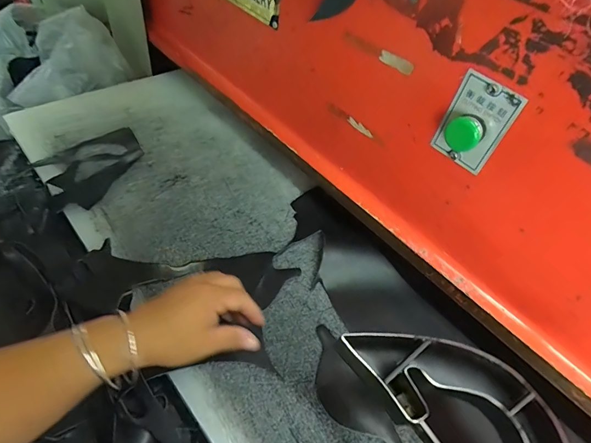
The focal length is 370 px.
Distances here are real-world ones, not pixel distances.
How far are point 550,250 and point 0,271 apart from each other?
24.81 inches

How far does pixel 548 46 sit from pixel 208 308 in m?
0.364

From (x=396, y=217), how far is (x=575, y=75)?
0.249 metres

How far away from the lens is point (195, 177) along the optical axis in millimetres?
595

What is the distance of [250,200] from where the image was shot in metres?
0.582

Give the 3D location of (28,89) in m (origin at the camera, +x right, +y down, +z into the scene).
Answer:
(-0.450, -0.223, 0.635)

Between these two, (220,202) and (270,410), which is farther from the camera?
(220,202)

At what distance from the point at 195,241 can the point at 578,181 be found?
437 mm

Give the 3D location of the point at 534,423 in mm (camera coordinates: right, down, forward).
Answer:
(253, 214, 395)

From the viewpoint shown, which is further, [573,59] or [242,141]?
[242,141]

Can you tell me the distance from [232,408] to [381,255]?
266mm

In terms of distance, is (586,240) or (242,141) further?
(242,141)

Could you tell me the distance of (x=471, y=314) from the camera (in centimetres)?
45.1

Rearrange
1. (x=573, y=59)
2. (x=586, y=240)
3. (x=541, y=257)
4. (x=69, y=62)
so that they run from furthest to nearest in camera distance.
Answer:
1. (x=69, y=62)
2. (x=541, y=257)
3. (x=586, y=240)
4. (x=573, y=59)

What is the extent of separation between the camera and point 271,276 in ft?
1.656

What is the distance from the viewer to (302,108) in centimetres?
54.7

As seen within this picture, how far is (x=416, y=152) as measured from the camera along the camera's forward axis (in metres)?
0.437

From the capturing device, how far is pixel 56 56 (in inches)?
24.68

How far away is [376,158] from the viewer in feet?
1.593

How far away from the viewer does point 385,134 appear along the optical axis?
0.468m

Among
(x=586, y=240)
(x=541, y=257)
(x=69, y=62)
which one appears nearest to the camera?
(x=586, y=240)

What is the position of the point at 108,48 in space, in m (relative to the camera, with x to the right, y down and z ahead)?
(-0.334, -0.309, 0.671)

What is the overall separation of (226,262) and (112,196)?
192 mm
